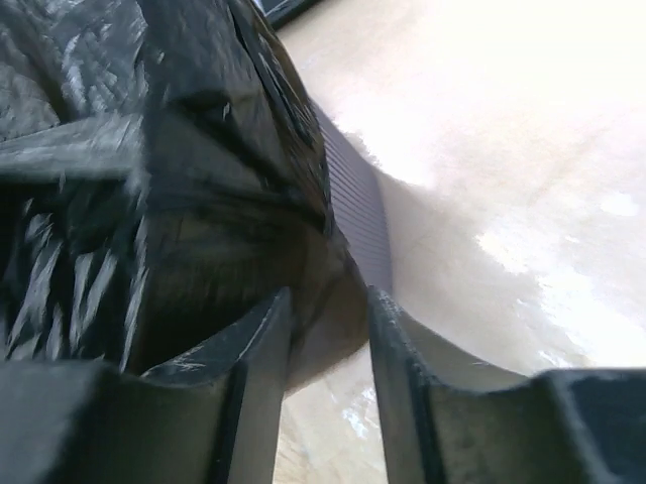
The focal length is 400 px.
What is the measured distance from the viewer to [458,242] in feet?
1.161

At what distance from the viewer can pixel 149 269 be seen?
0.369 ft

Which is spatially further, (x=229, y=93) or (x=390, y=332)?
(x=229, y=93)

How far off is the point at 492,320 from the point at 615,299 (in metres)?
0.091

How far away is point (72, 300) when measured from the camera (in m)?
0.114

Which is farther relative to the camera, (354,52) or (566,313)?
(354,52)

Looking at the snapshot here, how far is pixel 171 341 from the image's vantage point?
12.2 centimetres

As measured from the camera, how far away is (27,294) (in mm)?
118

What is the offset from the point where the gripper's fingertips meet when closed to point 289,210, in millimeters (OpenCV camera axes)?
(-15, -33, 10)

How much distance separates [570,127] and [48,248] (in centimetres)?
36.1

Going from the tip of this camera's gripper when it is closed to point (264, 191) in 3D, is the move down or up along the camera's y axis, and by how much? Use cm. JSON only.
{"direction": "up", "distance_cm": 3.9}

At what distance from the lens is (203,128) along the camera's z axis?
0.419 ft

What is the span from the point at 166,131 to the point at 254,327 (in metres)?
0.063

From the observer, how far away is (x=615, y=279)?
0.988ft

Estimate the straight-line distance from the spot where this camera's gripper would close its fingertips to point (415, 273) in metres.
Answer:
0.233

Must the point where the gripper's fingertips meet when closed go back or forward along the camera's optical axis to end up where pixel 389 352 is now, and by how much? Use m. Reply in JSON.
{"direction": "back", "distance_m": 0.052}

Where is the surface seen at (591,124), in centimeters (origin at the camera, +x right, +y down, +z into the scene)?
(21.0, -10.0, 31.6)

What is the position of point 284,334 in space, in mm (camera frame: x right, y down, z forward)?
(-16, 28, 131)

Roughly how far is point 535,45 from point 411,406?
37.2 cm

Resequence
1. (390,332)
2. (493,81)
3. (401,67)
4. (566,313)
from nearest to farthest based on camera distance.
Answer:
(390,332) → (566,313) → (493,81) → (401,67)

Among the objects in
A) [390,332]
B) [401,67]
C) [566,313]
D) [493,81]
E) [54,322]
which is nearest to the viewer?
[390,332]

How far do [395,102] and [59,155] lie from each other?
0.331 metres

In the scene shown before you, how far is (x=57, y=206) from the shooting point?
11.7 cm

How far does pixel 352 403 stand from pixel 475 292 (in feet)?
0.526

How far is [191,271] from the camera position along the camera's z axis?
124mm

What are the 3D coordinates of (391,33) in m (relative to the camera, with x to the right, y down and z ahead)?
(0.060, -0.216, 0.397)

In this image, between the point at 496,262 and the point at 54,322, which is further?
the point at 496,262
